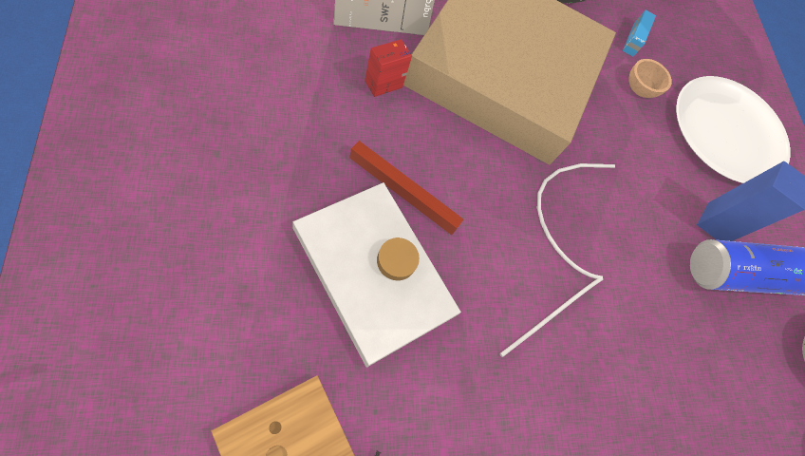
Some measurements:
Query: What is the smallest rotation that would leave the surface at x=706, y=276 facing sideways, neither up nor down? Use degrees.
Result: 0
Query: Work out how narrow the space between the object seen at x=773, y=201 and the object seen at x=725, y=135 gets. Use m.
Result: 0.039
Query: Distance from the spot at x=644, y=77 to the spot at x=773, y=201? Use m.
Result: 0.235
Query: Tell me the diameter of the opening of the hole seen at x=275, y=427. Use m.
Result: 0.010
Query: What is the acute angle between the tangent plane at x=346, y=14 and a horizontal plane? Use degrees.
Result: 67
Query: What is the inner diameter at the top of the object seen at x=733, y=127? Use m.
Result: 0.157
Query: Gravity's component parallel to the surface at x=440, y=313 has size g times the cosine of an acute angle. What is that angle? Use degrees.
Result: 90
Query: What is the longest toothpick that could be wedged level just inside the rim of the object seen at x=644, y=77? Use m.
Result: 0.045
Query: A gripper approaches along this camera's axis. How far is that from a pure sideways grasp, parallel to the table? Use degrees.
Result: 65
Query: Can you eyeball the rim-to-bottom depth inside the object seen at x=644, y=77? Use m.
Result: 0.019
